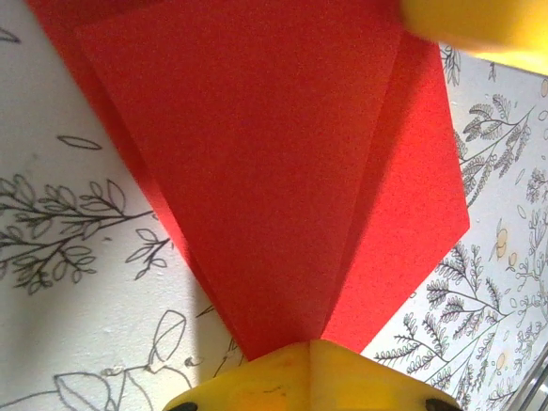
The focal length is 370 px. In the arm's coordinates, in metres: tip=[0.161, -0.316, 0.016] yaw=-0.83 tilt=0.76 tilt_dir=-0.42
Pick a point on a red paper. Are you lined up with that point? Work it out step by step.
Red paper: pixel (282, 160)
Where the gripper would land if it went straight down: (305, 357)
Offset right in the picture ≈ -0.008 m
Offset up in the picture ≈ 0.051 m
Picture right, in the arm's axes = (cos(yaw), sin(yaw)) = (cos(-0.83), sin(-0.83)) = (0.675, -0.738)
Picture up, in the arm's axes = (-sin(yaw), cos(yaw)) = (0.738, 0.675)
Move = offset right × picture right + offset up × picture up = -0.008 × (0.675, -0.738) + 0.051 × (0.738, 0.675) = (0.032, 0.040) m
New position = tip + move = (0.161, -0.316) + (0.032, 0.040) = (0.193, -0.276) m
Distance to move = √(0.032² + 0.040²) = 0.051 m
Lined up (within 0.02 m)? 0.051 ≥ 0.02, so no
